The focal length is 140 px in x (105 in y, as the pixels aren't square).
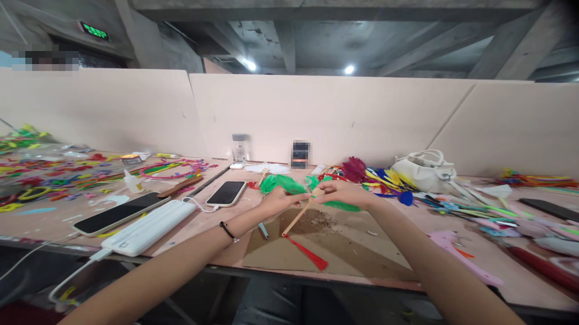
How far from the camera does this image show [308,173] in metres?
0.655

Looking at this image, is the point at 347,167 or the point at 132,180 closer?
the point at 132,180

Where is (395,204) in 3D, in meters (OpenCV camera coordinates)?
(0.359, 0.174, 0.469)

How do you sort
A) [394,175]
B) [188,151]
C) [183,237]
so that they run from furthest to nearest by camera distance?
[188,151] → [394,175] → [183,237]

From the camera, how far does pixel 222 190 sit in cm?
47.3

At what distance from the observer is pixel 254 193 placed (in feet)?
1.575

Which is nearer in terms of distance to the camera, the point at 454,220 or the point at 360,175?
the point at 454,220

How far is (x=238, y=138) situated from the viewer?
65.7 cm

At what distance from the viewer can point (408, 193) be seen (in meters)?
0.507

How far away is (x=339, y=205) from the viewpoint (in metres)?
0.329

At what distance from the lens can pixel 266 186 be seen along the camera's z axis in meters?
0.519

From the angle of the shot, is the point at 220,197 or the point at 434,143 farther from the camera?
the point at 434,143

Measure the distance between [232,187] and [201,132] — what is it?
46.0cm

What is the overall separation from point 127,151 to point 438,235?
1.353 m

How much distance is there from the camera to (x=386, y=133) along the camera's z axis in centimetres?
64.3

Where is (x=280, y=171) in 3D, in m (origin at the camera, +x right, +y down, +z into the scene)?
(-0.019, 0.042, 0.654)

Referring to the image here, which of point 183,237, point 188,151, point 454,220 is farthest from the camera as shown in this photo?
point 188,151

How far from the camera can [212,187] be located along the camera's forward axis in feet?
1.686

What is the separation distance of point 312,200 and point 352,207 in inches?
3.55

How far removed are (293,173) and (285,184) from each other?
31.5 cm

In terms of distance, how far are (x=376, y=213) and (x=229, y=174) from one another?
536 millimetres

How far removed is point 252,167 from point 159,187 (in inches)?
13.79

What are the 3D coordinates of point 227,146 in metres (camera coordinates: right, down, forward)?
(-0.299, -0.125, 0.758)
